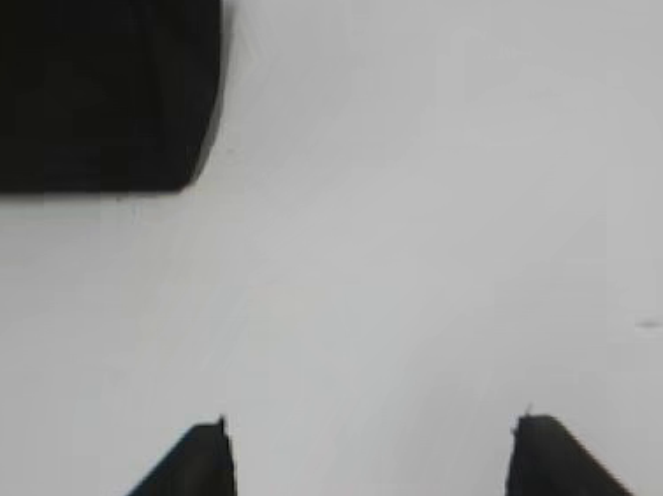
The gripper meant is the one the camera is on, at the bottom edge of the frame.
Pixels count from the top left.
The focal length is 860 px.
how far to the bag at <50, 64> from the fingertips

Approximately 30.4 centimetres.

